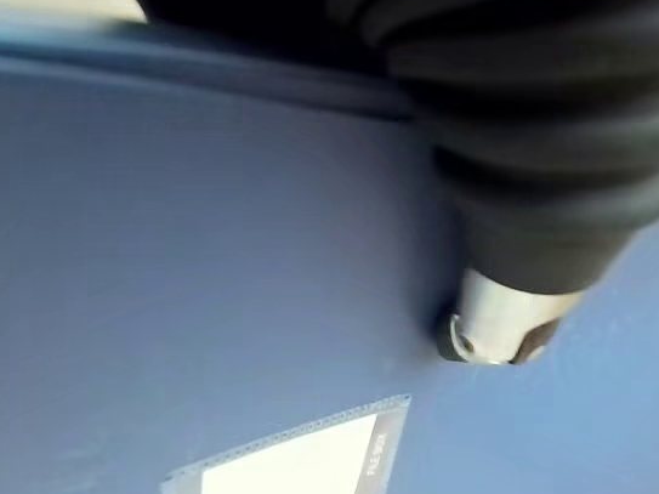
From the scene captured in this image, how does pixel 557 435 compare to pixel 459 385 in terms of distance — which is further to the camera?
pixel 557 435

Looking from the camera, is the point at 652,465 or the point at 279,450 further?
the point at 652,465

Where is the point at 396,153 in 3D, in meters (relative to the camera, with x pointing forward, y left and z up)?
(0.085, -0.014, 0.020)

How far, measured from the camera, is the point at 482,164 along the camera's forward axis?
0.231 feet

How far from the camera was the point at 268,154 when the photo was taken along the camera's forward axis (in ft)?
0.26

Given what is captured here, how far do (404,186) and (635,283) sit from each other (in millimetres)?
95

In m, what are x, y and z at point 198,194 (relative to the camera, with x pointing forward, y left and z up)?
(0.075, 0.026, 0.010)

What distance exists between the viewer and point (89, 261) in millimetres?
73

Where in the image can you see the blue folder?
(149,283)

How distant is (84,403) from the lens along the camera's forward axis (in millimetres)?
80

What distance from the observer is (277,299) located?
88mm

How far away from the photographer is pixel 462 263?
0.327 feet

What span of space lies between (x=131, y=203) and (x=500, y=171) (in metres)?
0.07

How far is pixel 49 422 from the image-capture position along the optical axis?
3.09 inches

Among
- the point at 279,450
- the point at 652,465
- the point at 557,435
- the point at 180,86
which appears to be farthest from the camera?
the point at 652,465

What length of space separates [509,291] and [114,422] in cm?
9.3

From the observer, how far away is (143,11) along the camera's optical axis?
0.340ft

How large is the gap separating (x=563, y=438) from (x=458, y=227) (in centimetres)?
12.2
